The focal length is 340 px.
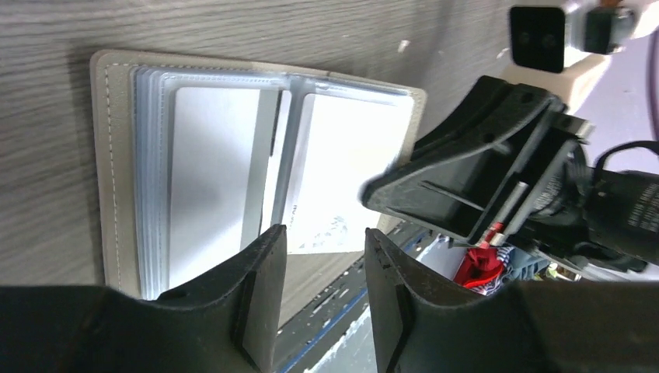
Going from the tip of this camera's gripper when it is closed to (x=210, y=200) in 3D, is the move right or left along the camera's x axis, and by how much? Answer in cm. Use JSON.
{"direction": "left", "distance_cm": 5.0}

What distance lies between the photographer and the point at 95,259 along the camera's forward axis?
0.124 m

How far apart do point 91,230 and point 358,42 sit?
0.505 ft

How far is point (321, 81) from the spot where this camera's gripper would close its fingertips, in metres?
0.070

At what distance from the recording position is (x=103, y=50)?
0.098 metres

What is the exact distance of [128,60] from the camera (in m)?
0.104

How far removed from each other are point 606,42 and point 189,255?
9.58 inches

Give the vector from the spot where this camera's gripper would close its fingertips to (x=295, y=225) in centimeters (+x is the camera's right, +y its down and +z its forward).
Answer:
(-1.6, 0.2, 3.5)

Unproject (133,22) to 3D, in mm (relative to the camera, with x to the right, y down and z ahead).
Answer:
(-60, -51, 101)

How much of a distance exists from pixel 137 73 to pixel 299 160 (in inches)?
3.17

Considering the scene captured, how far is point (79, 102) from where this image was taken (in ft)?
0.326

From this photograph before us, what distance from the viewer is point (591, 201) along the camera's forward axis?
8.91 inches

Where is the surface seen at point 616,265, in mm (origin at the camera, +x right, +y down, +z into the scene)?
(229, 61, 265)

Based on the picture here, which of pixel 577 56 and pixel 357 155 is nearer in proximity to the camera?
pixel 357 155

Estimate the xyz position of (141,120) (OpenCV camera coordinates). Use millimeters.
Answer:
(-64, -23, 114)

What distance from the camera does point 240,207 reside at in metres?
0.160

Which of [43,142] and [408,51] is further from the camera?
[408,51]

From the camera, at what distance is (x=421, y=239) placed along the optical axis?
447 millimetres

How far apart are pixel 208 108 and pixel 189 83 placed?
12 mm

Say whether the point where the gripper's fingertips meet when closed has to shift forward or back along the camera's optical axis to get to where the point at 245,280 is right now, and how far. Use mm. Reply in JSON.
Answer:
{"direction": "back", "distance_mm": 66}

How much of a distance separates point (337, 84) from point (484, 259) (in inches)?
30.82

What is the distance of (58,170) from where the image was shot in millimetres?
103

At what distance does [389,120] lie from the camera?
17.3 centimetres

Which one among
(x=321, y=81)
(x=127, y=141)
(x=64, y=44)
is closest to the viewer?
(x=64, y=44)

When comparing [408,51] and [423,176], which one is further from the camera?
[408,51]

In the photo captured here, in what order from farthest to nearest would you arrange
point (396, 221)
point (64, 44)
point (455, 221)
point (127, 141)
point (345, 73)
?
point (396, 221)
point (455, 221)
point (345, 73)
point (127, 141)
point (64, 44)

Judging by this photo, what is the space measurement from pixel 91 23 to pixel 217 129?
0.051 metres
